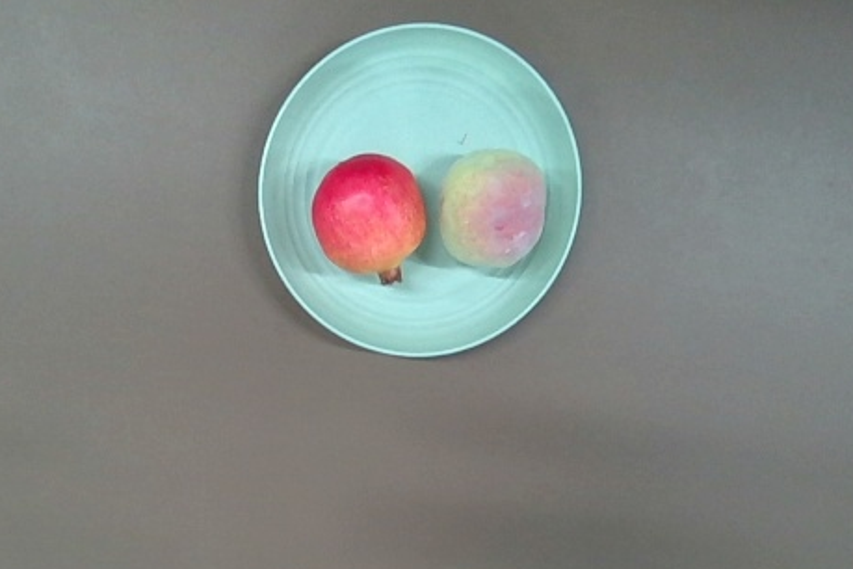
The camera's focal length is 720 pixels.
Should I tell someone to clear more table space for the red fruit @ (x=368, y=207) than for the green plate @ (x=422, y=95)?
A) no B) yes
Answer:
A
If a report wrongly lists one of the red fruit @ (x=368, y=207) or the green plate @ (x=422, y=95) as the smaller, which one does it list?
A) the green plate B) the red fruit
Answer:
A
